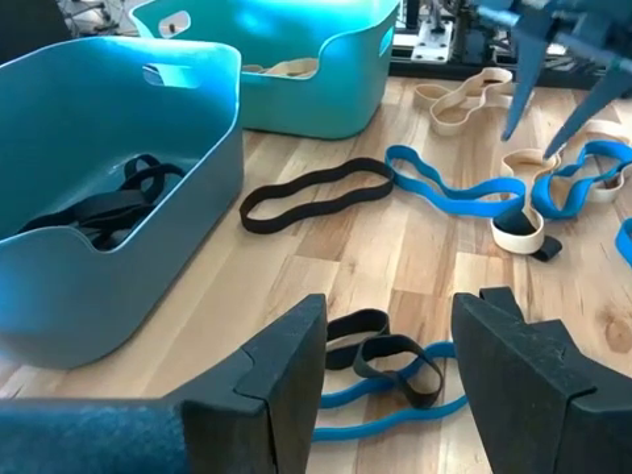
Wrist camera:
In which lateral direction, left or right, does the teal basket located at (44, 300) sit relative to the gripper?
left
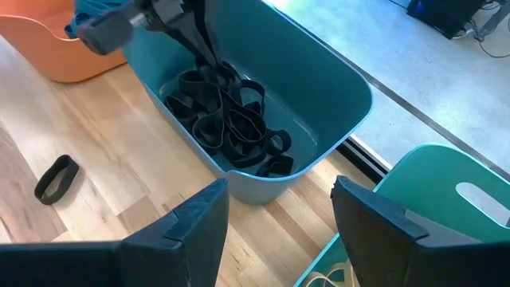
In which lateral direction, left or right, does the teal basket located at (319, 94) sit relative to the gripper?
right
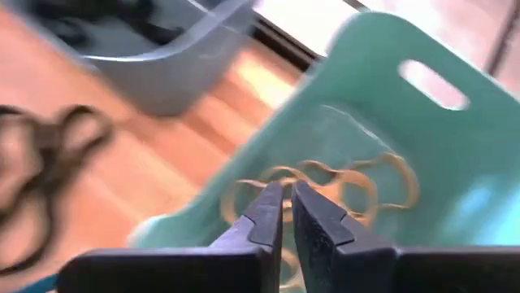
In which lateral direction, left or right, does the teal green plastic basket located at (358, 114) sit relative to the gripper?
right
